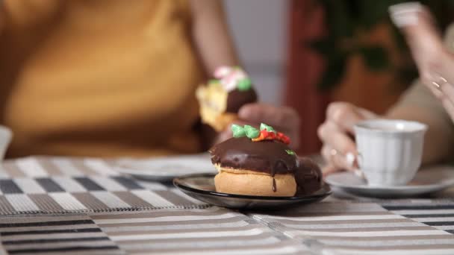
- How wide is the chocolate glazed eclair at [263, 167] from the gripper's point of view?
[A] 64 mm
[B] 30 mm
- [A] 64 mm
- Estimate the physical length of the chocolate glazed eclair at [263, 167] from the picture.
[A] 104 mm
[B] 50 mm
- [A] 104 mm
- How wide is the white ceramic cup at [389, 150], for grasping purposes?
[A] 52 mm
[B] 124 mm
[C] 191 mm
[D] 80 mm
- [D] 80 mm
